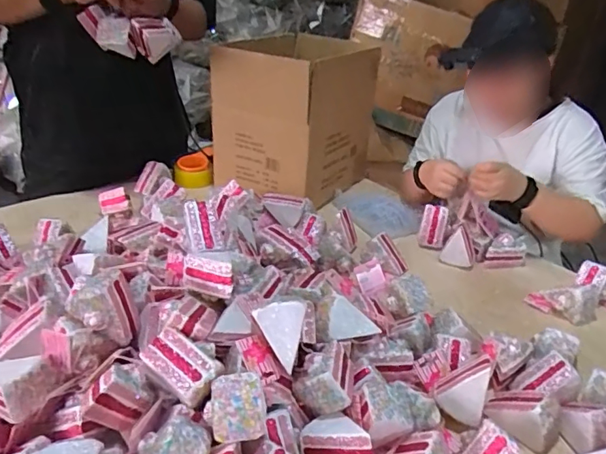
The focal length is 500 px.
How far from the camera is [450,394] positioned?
26.46 inches

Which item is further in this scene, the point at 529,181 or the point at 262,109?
the point at 262,109

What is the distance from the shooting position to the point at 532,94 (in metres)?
1.22

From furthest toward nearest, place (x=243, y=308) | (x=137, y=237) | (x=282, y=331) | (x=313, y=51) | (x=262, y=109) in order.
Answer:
1. (x=313, y=51)
2. (x=262, y=109)
3. (x=137, y=237)
4. (x=243, y=308)
5. (x=282, y=331)

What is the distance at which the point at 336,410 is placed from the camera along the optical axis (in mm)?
622

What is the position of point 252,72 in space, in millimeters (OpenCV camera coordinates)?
(-115, -352, 1128)

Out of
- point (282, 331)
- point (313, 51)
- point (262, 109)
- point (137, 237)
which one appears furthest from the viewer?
point (313, 51)

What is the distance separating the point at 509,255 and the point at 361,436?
25.85 inches

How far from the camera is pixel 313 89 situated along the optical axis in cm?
107.9

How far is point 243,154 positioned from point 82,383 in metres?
0.68

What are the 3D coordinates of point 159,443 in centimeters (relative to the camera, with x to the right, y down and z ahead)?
(-15.4, 23.2, 53.2)

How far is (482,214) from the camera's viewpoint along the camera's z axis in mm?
1083

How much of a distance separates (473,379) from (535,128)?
0.79 meters

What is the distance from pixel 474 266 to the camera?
1.06 metres

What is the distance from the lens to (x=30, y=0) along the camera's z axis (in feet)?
3.40

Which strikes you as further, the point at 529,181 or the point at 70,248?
the point at 529,181

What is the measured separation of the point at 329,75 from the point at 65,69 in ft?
2.18

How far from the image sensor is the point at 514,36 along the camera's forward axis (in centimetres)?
116.5

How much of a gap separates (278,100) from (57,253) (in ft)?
1.89

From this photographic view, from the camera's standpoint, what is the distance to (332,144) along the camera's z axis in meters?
1.22

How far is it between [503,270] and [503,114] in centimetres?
44.8

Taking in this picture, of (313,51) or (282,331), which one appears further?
(313,51)

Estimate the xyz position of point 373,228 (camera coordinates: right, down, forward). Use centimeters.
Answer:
(17.5, 0.4, 122.6)
